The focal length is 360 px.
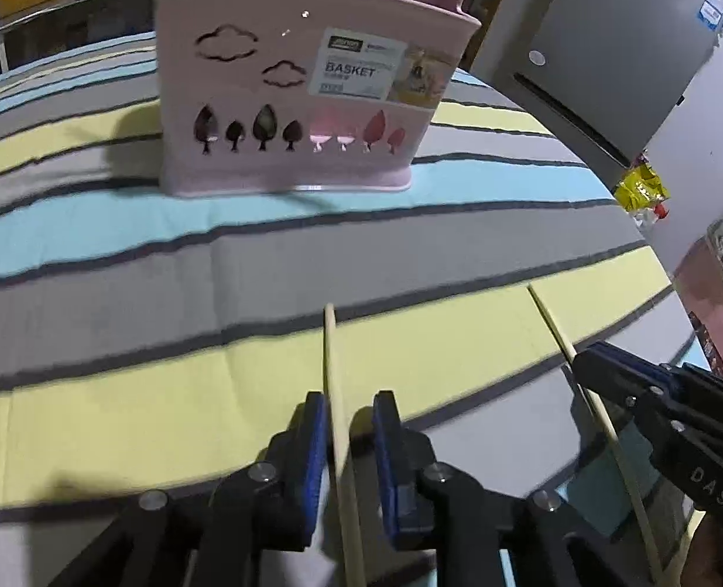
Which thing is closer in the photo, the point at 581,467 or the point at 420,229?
the point at 581,467

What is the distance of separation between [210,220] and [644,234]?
1440mm

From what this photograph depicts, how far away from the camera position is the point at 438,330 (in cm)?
15.4

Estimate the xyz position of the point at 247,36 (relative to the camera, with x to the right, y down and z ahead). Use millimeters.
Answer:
(-43, -102, 110)

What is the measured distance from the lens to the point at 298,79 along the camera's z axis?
0.443 ft

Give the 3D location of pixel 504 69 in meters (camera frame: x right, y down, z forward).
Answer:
(1.169, -1.813, 2.338)

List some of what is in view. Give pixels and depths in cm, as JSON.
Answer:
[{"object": "striped desk", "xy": [59, 434], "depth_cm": 8.5}]

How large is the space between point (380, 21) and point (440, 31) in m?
0.03

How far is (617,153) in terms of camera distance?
2.765 feet

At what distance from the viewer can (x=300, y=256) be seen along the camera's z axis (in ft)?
0.51

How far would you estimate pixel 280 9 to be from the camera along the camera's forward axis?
104 millimetres

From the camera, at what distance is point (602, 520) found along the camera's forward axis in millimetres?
117

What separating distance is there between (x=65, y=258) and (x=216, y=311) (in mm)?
82

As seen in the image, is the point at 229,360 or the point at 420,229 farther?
the point at 420,229

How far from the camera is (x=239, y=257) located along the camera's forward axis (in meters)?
0.15

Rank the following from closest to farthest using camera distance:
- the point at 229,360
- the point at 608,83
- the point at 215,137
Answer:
the point at 229,360 < the point at 215,137 < the point at 608,83

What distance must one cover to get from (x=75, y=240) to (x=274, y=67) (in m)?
0.12

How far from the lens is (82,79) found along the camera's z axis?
0.688 feet
